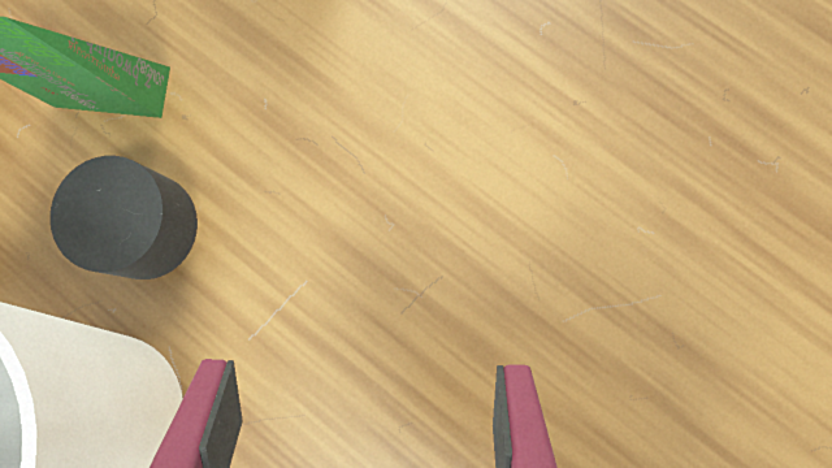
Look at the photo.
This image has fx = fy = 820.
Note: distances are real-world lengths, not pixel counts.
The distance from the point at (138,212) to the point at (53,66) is 49 mm.
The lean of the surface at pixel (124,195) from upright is 90 deg.
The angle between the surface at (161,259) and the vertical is 0 deg.
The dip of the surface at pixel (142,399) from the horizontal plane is 84 deg.
